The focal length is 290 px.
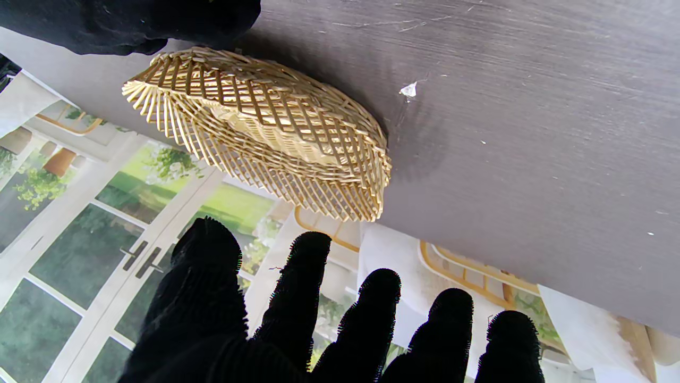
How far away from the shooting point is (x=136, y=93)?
12.18 inches

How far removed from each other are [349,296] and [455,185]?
331 millimetres

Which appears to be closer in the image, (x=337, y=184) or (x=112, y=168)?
(x=337, y=184)

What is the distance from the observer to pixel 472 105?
0.709 feet

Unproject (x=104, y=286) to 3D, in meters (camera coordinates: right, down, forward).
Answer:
(-0.509, 0.185, 0.642)

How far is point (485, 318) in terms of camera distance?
53.5cm

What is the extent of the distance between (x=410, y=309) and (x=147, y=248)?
0.592 meters

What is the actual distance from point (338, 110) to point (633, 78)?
0.182 metres

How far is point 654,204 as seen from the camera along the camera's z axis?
0.738ft

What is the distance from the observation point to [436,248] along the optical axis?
573 mm

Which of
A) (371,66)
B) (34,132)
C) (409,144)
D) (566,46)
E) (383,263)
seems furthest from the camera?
(34,132)

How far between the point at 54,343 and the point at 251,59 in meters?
0.754

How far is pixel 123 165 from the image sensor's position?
0.775 m

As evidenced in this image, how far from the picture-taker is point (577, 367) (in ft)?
1.514

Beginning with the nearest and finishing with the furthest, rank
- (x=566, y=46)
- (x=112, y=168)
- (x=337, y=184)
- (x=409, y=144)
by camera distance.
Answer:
(x=566, y=46) → (x=409, y=144) → (x=337, y=184) → (x=112, y=168)

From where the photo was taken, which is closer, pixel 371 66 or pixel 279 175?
pixel 371 66

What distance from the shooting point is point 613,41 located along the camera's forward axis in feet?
0.463

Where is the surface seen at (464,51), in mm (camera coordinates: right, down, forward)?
(83, -95, 181)

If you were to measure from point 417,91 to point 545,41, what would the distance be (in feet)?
0.286

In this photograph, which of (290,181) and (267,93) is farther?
(290,181)

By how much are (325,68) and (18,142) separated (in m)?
1.136

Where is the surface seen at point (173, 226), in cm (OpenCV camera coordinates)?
(-37.2, 5.4, 67.8)

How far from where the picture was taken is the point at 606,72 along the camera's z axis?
0.509 ft
